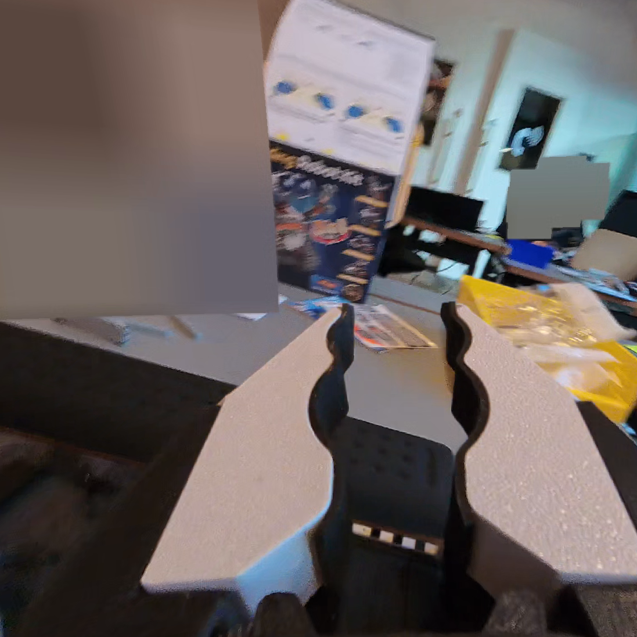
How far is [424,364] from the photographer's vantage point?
2.095 feet

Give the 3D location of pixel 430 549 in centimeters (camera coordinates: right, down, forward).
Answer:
(9.1, 18.4, 34.9)

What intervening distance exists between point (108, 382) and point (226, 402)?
0.351 m

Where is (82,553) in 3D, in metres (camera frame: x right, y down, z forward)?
(-0.032, 0.034, 0.072)

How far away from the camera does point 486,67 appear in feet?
14.470

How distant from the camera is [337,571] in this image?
36.3 cm

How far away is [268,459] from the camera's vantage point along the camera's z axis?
0.272 feet

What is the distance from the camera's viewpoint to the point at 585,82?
4.234m

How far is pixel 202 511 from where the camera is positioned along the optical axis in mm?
75

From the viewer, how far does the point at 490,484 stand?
7.1 cm

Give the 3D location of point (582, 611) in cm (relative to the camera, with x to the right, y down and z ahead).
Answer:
(3.4, 3.7, 5.2)

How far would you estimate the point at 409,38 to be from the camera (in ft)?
3.137

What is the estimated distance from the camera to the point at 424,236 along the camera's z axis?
2148 millimetres
